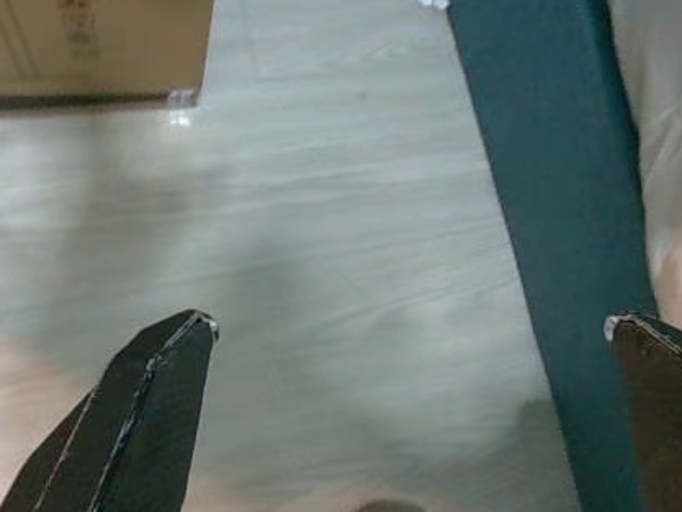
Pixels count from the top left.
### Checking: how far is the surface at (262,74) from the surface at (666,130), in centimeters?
I'd say 40.3 centimeters.

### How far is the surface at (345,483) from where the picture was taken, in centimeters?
The camera is 59.8 centimeters from the surface at (345,483).

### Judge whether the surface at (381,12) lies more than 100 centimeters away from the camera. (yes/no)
No

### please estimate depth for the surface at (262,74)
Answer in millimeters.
That's 702 millimeters.

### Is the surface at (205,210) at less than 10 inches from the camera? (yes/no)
No

